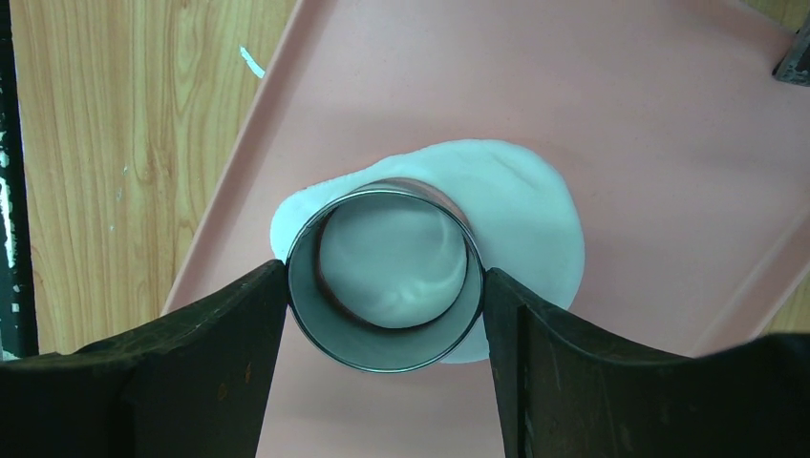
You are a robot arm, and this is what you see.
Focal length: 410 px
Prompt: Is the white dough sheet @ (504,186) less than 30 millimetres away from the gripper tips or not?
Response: Nope.

